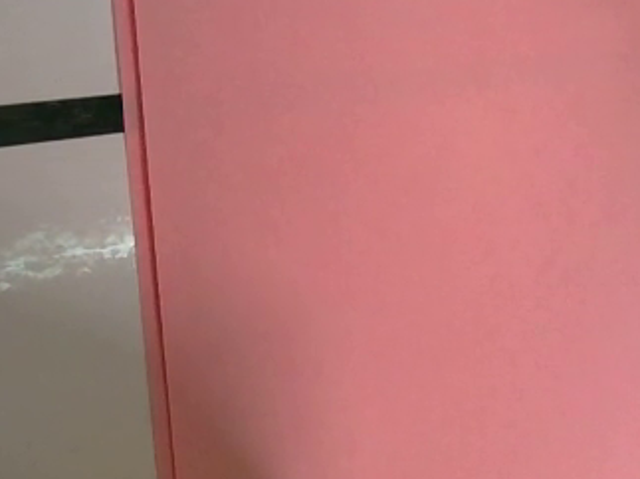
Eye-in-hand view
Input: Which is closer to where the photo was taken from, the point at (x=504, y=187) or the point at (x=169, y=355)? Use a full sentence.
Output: Checking the point at (x=504, y=187) against the point at (x=169, y=355), the one with less depth is the point at (x=169, y=355).
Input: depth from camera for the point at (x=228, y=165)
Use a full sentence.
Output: The camera is separated from the point at (x=228, y=165) by 3.5 inches.
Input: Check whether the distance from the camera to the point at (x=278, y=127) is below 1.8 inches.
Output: no
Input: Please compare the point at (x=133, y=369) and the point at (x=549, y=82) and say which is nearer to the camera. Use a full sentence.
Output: Comparing the point at (x=133, y=369) and the point at (x=549, y=82), the smaller distance from the camera belongs to the point at (x=133, y=369).
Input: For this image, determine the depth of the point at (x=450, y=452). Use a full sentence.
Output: In camera coordinates, the point at (x=450, y=452) has a depth of 4.3 inches.
